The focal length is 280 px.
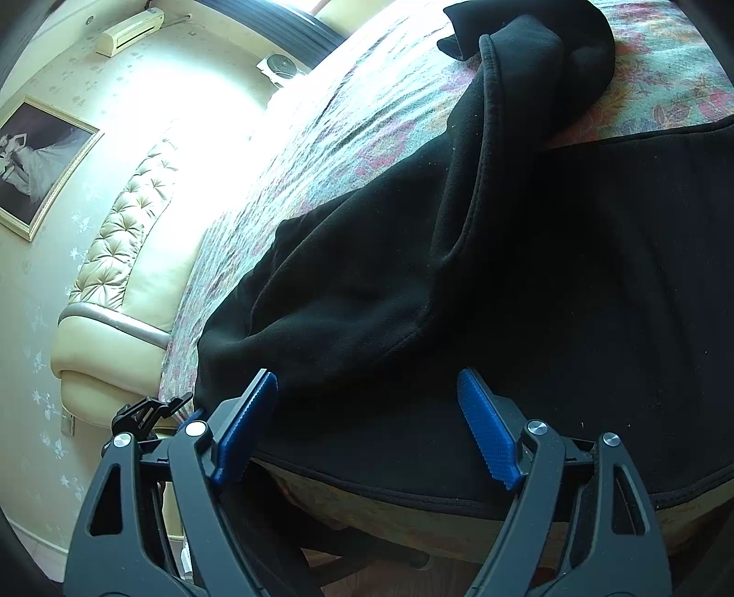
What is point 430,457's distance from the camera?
11.6cm

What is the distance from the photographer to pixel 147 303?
875 mm

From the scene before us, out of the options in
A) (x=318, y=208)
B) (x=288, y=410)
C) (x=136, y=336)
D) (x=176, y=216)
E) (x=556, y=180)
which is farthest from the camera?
(x=176, y=216)

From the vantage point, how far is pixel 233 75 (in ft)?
5.48

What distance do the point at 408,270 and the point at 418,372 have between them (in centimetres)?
5.6

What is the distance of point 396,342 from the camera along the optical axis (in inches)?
5.64

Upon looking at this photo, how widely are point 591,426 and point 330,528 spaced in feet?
1.38

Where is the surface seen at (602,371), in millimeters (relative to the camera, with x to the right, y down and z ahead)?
(89, 28, 77)

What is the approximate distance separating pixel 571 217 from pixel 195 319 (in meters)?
0.79

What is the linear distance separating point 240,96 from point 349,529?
254.9 centimetres

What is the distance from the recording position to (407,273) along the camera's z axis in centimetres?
15.7

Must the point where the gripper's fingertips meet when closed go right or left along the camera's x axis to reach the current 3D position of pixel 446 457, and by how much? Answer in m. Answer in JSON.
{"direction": "right", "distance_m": 0.034}

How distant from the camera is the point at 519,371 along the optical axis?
0.341ft

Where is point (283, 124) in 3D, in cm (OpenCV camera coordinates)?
(-29.4, -59.9, 81.4)

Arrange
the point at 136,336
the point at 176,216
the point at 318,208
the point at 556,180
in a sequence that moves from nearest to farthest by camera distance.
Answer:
1. the point at 556,180
2. the point at 318,208
3. the point at 136,336
4. the point at 176,216

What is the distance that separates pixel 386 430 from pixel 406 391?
0.02m

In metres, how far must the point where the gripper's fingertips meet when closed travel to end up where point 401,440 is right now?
0.04

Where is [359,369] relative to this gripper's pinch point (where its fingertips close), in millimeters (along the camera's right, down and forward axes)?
(-6, 5, 28)

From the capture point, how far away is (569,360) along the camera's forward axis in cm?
8.9

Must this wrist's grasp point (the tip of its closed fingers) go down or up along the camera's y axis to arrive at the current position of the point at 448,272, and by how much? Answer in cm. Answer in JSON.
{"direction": "up", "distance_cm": 4.7}

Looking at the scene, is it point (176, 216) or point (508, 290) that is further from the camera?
point (176, 216)

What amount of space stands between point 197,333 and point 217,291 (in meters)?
0.13

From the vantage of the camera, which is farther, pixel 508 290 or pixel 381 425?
pixel 381 425

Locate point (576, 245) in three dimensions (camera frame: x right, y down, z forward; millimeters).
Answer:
(94, -23, 100)

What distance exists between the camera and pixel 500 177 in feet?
0.31

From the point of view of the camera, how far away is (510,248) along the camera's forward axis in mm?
126
